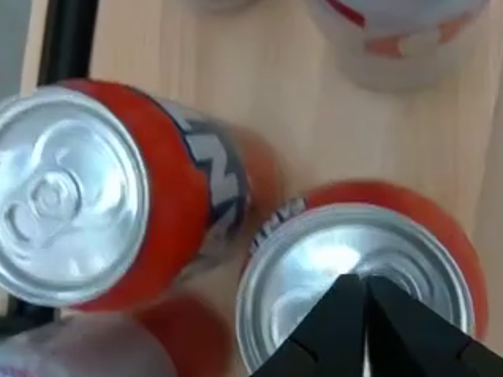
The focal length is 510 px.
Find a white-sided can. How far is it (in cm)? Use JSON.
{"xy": [90, 357], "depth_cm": 15.2}
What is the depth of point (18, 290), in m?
0.129
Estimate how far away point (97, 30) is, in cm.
25.6
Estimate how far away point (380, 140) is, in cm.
23.6
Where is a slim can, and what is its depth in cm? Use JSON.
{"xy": [114, 187], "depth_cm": 12.6}
